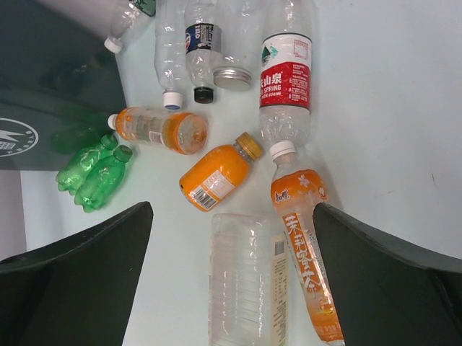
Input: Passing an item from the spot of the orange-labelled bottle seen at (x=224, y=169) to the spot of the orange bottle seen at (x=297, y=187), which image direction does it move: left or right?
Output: Right
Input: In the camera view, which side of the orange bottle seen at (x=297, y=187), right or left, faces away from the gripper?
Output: Right
